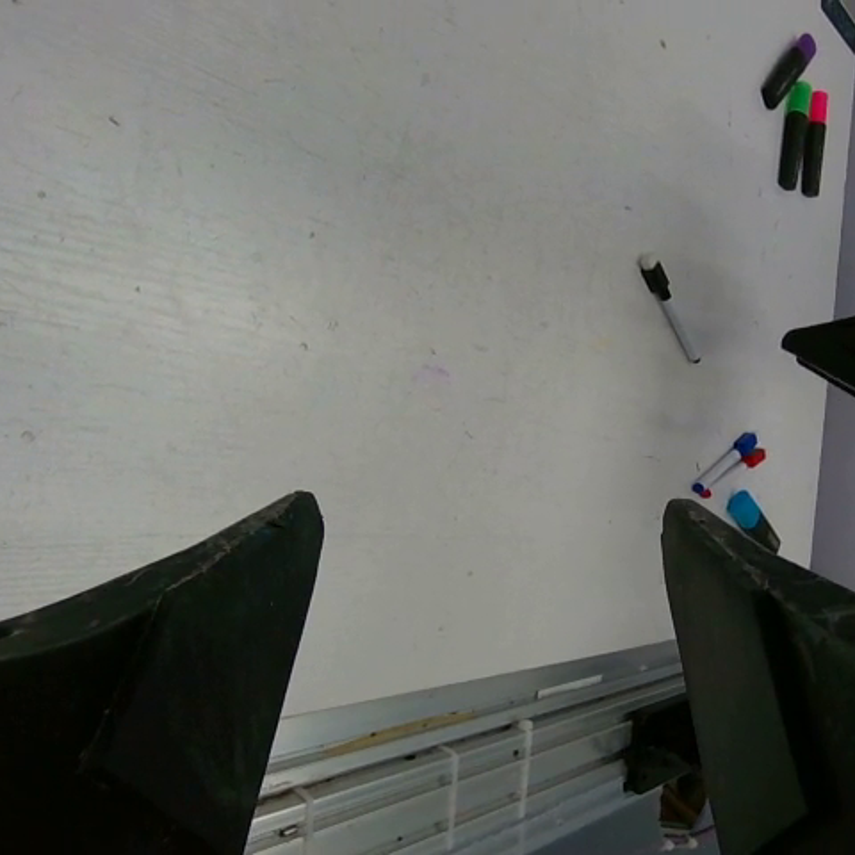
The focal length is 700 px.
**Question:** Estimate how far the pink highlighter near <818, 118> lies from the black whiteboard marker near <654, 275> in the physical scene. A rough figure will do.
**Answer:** roughly 14 inches

